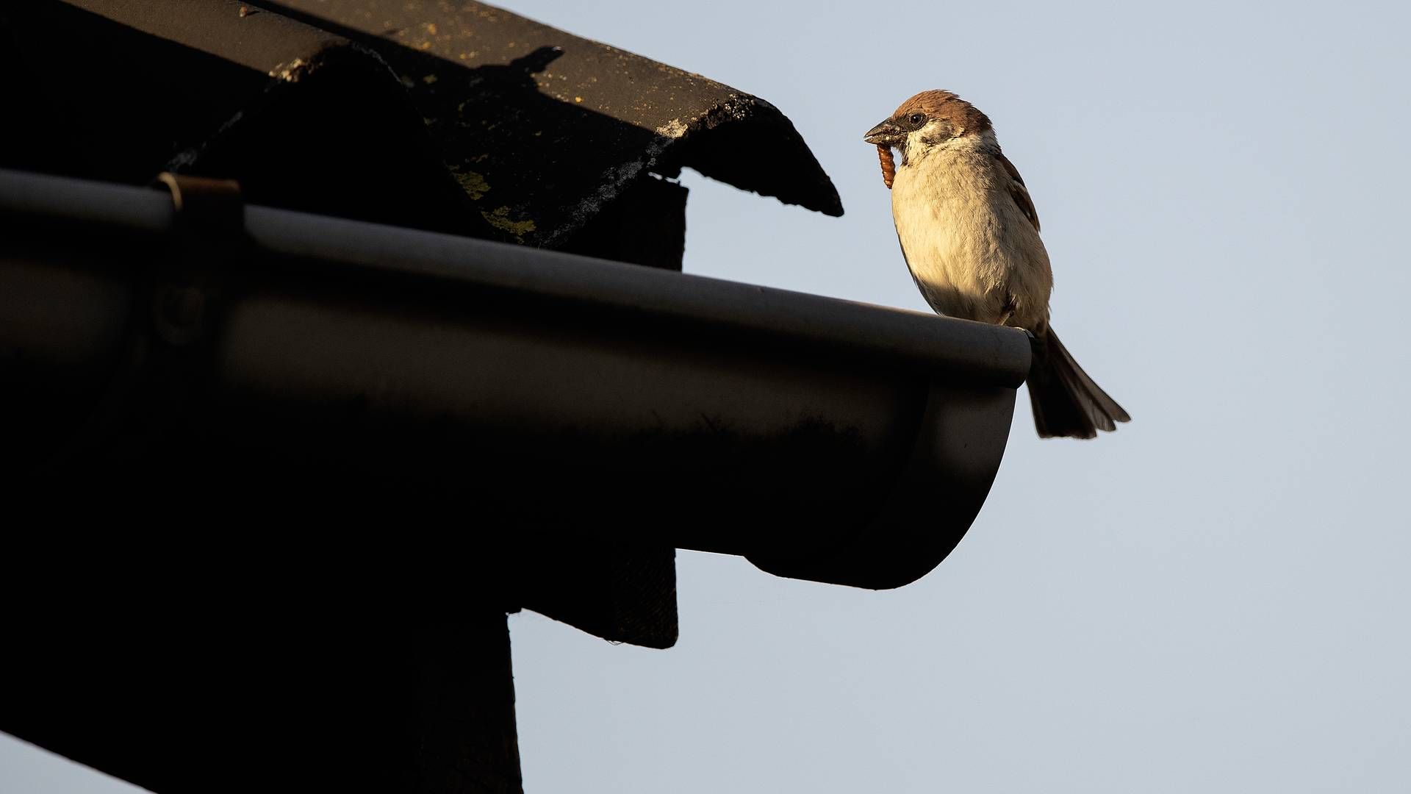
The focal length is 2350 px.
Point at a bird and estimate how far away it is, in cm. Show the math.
Pixel: (984, 248)
Edges: (902, 104), (1088, 437)
Size in the image = sqrt((1088 - 902)^2 + (437 - 104)^2) = 381 px
Actual size: about 13.0 cm
Depth = focal length * actual size / size in the image = 2350 * 13.0 / 381 = 80.2 cm
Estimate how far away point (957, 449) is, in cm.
52.1
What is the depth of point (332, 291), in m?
0.475
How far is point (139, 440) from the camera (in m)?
0.467
